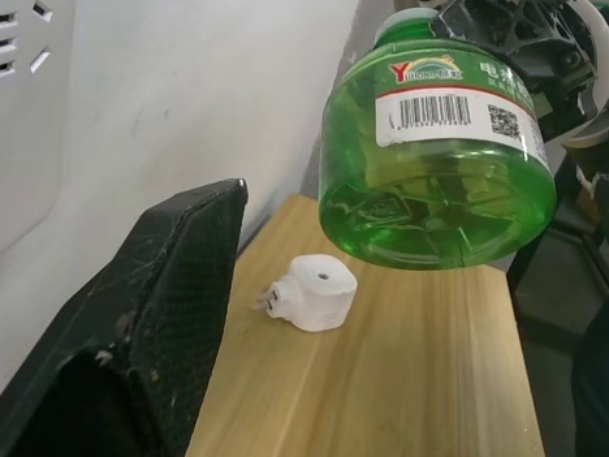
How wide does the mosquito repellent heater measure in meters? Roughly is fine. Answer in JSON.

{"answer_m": 0.07}

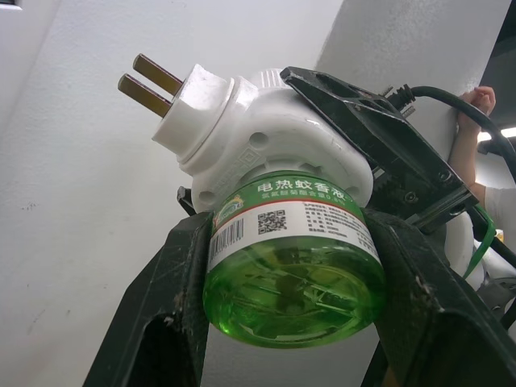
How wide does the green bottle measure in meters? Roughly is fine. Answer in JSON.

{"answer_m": 0.04}

